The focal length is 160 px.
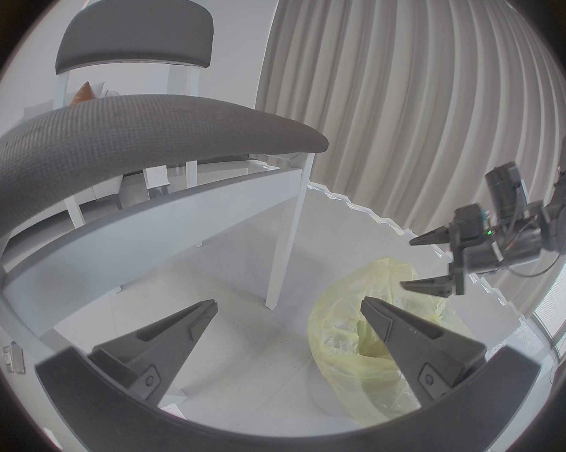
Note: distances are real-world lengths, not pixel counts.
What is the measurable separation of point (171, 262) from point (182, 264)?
0.05 meters

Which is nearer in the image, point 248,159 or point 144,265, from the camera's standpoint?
point 144,265

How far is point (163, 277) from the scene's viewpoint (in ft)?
1.41

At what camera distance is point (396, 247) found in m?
0.83

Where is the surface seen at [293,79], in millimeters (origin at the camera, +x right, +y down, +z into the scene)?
(104, -1476, 1235)

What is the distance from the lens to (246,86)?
1.40 metres

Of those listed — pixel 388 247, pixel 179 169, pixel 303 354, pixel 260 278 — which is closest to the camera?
pixel 303 354

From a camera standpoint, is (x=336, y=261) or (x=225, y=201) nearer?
(x=225, y=201)

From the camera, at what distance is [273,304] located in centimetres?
41.3

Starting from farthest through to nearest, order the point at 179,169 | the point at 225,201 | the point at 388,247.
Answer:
the point at 179,169 > the point at 388,247 > the point at 225,201

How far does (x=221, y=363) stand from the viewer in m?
0.28

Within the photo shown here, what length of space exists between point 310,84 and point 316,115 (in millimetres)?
313

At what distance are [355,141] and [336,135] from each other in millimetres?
199

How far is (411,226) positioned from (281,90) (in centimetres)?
176.0

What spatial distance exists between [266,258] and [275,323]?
25.8 cm

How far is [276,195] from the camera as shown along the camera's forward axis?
0.19 meters

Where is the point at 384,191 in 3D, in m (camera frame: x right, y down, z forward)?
(0.785, -0.267, 1.082)

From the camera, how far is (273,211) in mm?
932

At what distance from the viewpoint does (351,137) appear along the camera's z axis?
1.08m

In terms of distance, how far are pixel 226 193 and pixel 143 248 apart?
7.1 centimetres

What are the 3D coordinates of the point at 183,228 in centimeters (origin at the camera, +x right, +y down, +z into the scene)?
(-6.7, 0.2, 9.8)

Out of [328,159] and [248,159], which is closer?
[328,159]

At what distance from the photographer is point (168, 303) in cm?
36.7
